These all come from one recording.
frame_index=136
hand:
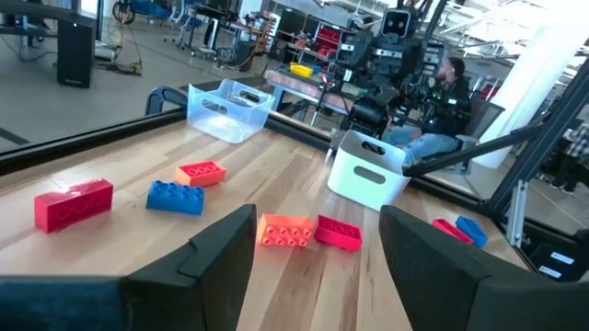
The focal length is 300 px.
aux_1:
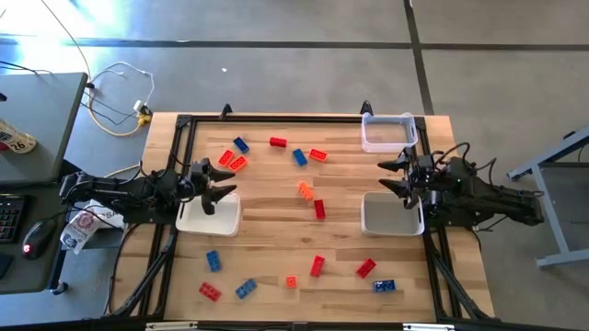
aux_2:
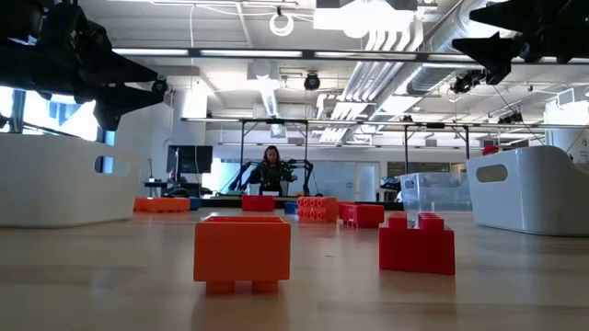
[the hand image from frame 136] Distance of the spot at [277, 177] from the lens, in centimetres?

approx. 53.6cm

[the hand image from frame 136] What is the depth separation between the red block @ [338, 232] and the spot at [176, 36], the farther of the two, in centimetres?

approx. 415.4cm

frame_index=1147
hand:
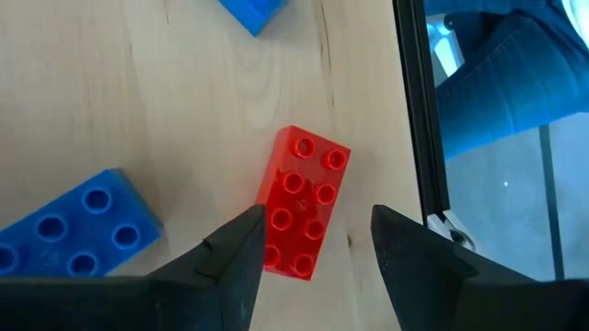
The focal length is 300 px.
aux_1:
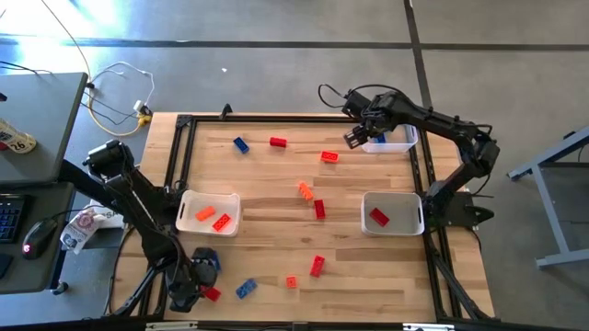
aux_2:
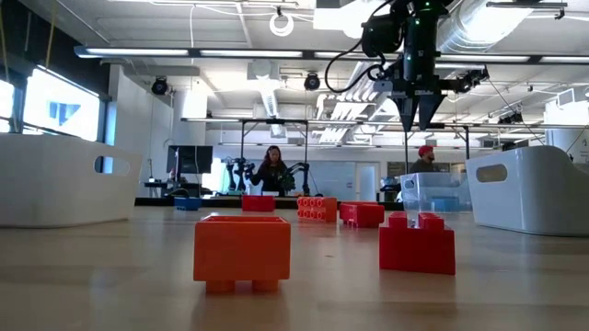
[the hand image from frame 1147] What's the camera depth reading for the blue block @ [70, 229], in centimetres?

approx. 10.0cm

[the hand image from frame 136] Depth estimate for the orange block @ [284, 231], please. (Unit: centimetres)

approx. 36.1cm

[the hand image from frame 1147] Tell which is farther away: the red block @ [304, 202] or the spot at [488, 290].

the red block @ [304, 202]

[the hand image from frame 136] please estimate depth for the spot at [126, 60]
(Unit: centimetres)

approx. 352.1cm

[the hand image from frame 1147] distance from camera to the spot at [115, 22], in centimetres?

approx. 11.9cm

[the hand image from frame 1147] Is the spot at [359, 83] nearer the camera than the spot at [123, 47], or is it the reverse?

the spot at [123, 47]

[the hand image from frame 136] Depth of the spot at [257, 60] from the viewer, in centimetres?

approx. 429.7cm

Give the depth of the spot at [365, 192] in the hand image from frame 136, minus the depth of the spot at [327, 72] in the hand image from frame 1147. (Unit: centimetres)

38.6cm

